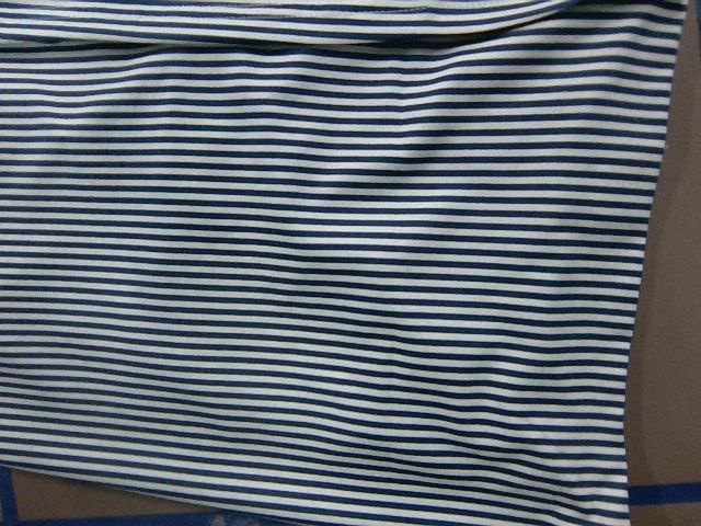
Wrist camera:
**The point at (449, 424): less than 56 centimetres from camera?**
Yes

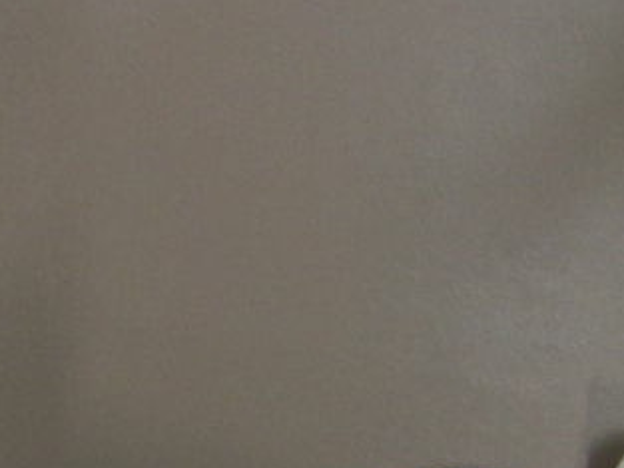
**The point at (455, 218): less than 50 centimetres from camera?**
Yes

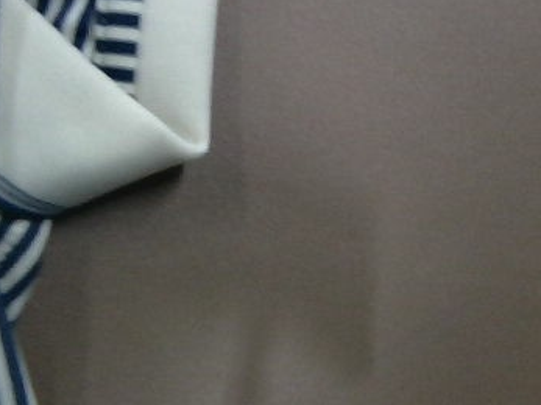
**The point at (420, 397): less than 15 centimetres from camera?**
No

